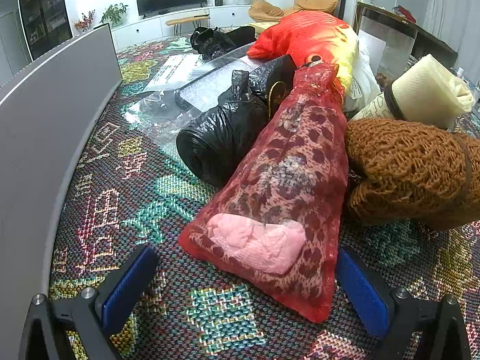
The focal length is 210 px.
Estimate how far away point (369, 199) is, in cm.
7.4
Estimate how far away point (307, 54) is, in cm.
13.0
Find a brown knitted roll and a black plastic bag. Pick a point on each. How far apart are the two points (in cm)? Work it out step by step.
Brown knitted roll: at (414, 165), depth ≈ 5.8 cm
Black plastic bag: at (215, 142), depth ≈ 9.9 cm
Gap across the image ≈ 7.7 cm
Depth gap = 9.9 − 5.8 = 4.1 cm
Straight-line distance = √(gap across the image² + depth gap²) = √(7.7² + 4.1²) = 8.7 cm
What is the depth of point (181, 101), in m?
0.15
